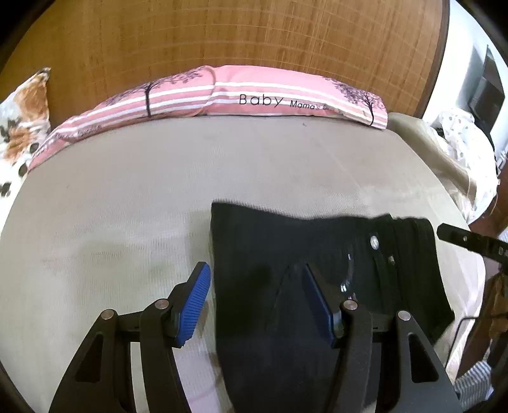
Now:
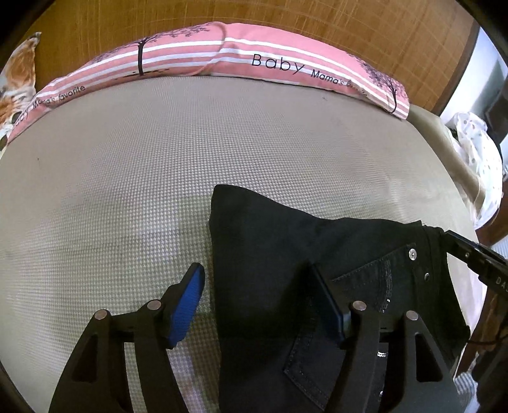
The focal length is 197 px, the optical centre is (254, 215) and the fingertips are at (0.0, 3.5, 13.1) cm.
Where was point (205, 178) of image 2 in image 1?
[206, 197]
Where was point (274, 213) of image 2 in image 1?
[261, 221]
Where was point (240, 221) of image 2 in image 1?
[233, 230]
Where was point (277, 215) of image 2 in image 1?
[263, 222]
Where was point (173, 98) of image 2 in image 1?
[178, 136]
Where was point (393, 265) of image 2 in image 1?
[356, 253]
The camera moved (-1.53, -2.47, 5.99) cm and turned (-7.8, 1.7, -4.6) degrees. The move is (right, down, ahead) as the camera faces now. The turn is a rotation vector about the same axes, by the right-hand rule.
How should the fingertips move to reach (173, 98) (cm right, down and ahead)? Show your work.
In image 1: (178, 136)
Lens distortion: too large to triangulate
Depth: about 22.7 cm
Right of the camera: about -11.5 cm
Down from the camera: about -16.5 cm
From the fingertips = (right, down, depth) - fingertips = (-11.5, -16.5, 22.7) - (0.0, 3.5, 13.1) = (-11.5, -20.0, 9.6) cm
Between the fingers? no
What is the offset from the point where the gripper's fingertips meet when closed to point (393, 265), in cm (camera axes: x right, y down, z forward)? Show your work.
In image 1: (356, 253)
Lens distortion: too large to triangulate
Depth: about 15.4 cm
Right of the camera: about 13.7 cm
Down from the camera: about 4.9 cm
From the fingertips = (right, down, depth) - fingertips = (13.7, 4.9, 15.4) - (0.0, 3.5, 13.1) = (13.7, 1.4, 2.3) cm
Between the fingers? no
